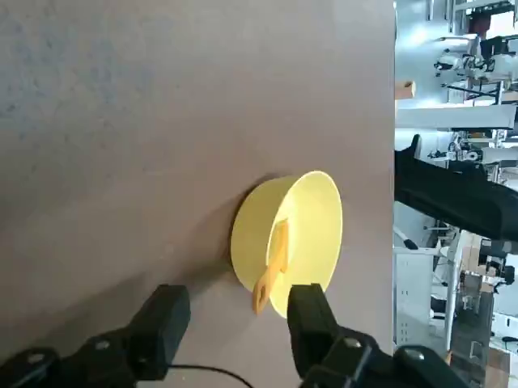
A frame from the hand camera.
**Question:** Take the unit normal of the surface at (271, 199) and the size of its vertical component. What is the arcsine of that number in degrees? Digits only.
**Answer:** 14

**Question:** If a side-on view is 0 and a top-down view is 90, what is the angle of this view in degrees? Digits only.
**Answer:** 38

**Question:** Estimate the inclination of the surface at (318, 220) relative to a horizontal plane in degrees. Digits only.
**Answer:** 74

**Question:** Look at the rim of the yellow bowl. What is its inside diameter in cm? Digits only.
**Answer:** 11

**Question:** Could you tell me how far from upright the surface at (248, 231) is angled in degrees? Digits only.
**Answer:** 14

